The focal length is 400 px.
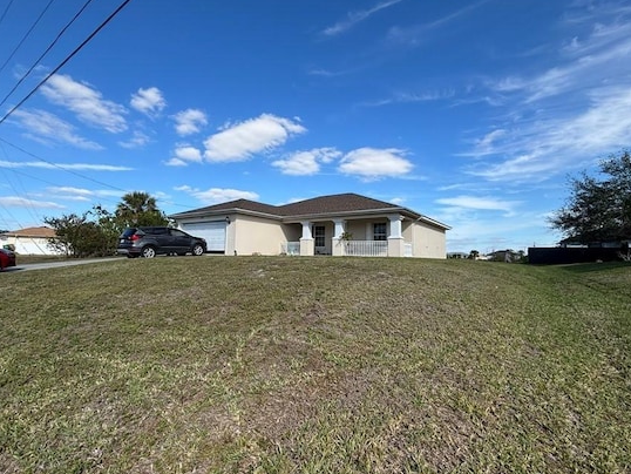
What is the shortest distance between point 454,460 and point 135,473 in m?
2.18

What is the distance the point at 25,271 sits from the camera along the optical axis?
466 inches

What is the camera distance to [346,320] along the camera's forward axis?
540cm

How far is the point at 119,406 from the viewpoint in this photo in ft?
11.2

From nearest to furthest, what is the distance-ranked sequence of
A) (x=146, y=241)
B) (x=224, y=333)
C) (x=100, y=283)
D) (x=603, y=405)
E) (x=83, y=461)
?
(x=83, y=461) → (x=603, y=405) → (x=224, y=333) → (x=100, y=283) → (x=146, y=241)

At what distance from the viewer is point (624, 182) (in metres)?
27.8

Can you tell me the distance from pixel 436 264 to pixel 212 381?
31.8ft

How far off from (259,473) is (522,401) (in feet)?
7.65

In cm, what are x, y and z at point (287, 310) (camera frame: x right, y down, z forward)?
(-41, 107, 580)

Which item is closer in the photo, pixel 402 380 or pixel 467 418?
pixel 467 418

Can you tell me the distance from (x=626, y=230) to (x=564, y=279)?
1833 cm

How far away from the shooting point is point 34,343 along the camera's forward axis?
490 centimetres

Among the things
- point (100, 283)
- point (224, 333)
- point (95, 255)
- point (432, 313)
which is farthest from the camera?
point (95, 255)

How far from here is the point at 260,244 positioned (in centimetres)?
2365

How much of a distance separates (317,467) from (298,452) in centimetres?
20

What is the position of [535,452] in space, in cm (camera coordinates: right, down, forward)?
(155, 152, 286)

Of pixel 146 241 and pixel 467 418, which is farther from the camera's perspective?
pixel 146 241

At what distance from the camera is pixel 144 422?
3187 mm

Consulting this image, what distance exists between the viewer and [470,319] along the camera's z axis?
5877mm

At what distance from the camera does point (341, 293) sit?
6.67 m

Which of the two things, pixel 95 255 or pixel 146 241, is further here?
pixel 95 255

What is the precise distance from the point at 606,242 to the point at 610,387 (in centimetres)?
3052

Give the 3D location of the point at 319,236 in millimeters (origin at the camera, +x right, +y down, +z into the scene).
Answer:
(241, -29, 24624)
